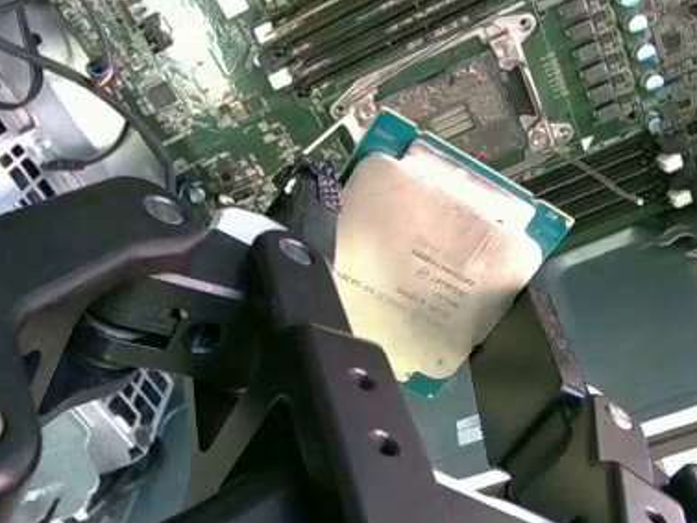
Is the gap between the camera and pixel (119,494) smaller than 20 cm? Write 1 for yes and 0 for no.
0

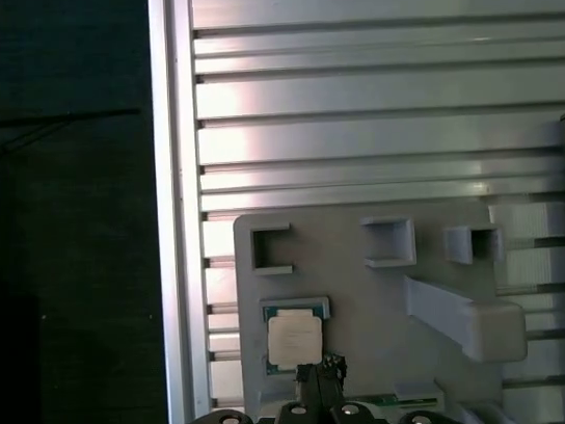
Is the gap between the camera and pixel (240,80) smaller than 89 cm? Write 1 for yes and 0 for no.
1

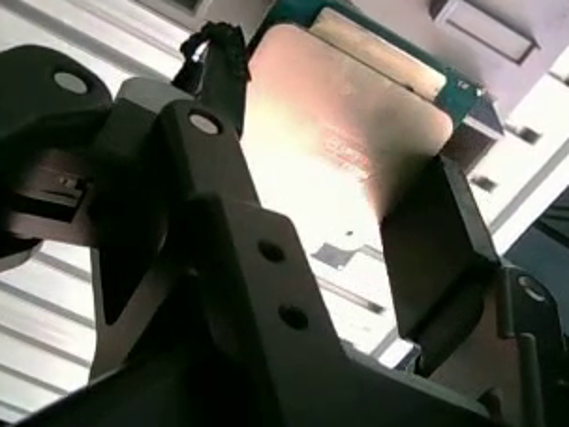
Is the gap between the camera and pixel (340,158) smaller than 10 cm? Write 1 for yes and 0 for no.
0

